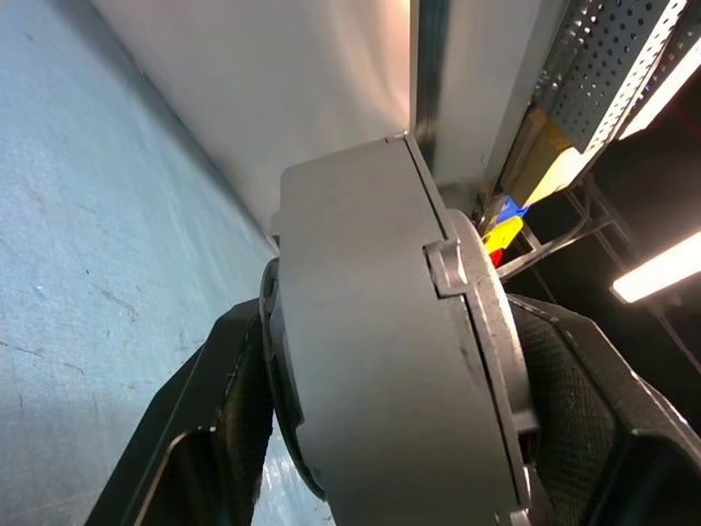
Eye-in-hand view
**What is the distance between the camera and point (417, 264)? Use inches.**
It's about 2.9 in away.

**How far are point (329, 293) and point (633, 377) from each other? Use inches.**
Best guess: 1.9 in.

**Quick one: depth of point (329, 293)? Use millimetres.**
About 72 mm.

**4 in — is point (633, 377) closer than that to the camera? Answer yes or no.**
yes

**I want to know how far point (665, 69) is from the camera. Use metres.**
0.525 m or so.

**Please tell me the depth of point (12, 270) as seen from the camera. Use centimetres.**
It's 15.7 cm away.

